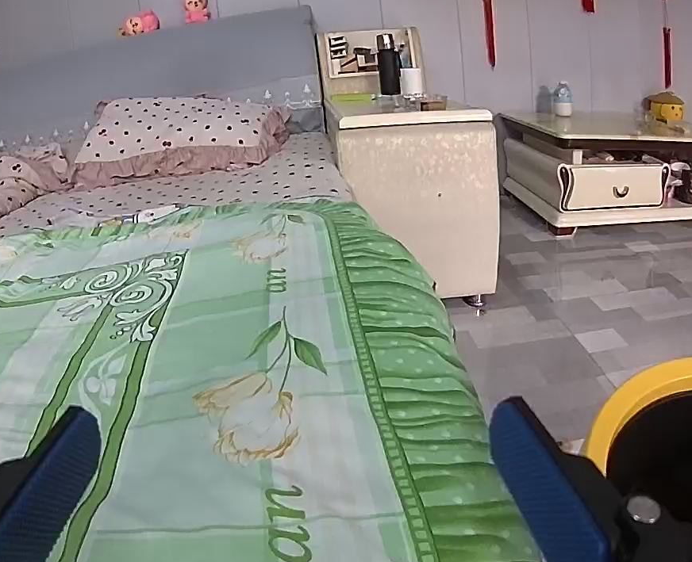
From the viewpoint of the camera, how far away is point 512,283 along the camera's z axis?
5.435 ft

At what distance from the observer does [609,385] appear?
3.635ft

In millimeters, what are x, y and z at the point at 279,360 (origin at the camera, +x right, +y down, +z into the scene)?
(-59, 72, 436)

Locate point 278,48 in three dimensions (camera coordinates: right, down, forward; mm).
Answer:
(-274, -1014, 1945)

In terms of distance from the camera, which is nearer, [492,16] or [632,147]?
[632,147]

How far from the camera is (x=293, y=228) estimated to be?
72.4 cm

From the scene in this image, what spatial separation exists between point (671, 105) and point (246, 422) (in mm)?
2885

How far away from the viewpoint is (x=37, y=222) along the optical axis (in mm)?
1216

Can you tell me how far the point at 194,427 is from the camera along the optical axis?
1.206 feet

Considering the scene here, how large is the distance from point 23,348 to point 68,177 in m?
1.355

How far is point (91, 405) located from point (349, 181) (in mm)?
1021

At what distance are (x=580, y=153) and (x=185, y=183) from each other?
1.598 meters

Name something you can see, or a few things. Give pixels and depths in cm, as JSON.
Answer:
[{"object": "bed", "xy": [215, 366], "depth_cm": 44.1}, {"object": "grey tiled floor", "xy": [690, 287], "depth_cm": 150.5}]

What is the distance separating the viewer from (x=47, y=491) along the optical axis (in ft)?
0.252

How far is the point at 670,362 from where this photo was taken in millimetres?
330

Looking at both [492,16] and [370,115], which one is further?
[492,16]

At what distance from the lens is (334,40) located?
2.014 meters

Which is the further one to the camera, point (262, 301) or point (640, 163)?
point (640, 163)
